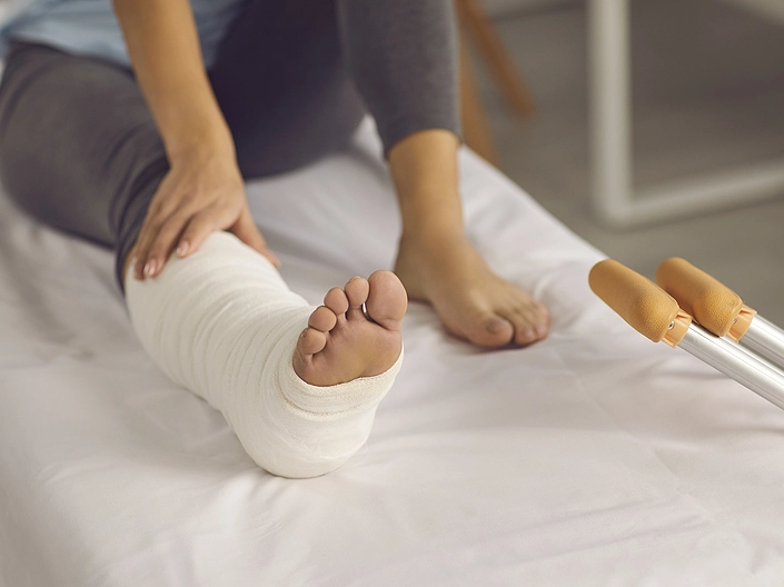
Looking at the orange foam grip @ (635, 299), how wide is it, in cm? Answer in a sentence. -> The true width of the orange foam grip @ (635, 299) is 4.3 centimetres.
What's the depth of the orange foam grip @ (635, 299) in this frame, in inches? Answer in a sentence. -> The orange foam grip @ (635, 299) sits 55.8 inches from the camera.
